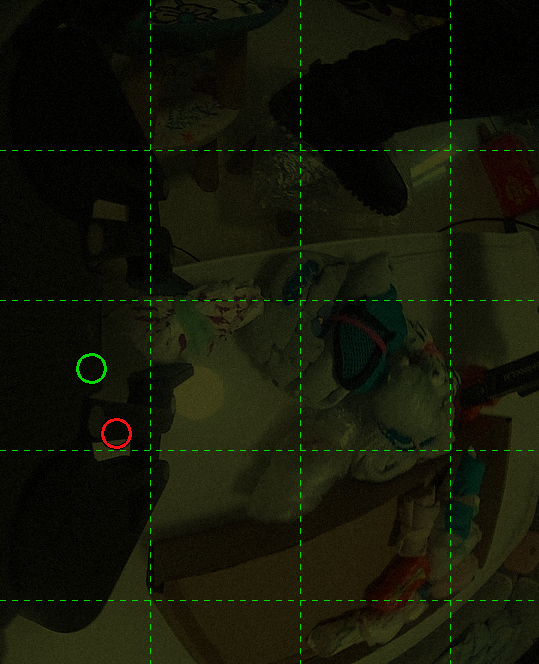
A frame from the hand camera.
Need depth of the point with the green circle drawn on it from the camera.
5.3 cm
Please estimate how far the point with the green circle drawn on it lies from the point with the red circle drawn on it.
2.1 cm
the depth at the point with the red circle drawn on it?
6.1 cm
